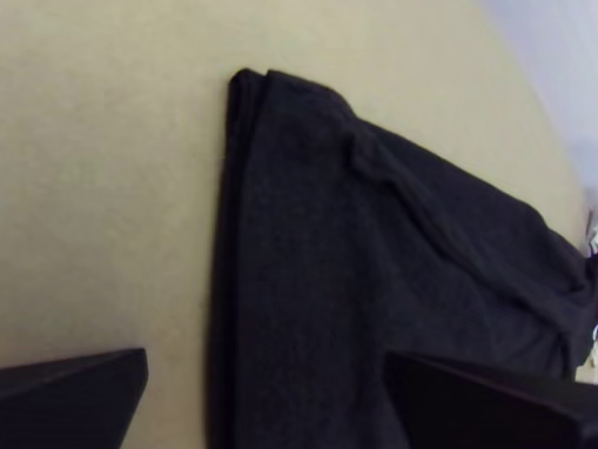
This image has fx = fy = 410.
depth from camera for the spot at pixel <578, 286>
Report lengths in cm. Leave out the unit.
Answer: 40.4
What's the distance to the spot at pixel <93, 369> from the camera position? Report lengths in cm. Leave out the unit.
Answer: 7.1
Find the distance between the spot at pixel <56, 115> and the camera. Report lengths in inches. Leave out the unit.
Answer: 4.0
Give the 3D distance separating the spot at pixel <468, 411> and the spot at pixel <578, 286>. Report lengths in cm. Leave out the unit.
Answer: 45.6
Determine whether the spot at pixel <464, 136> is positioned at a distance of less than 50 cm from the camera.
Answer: Yes
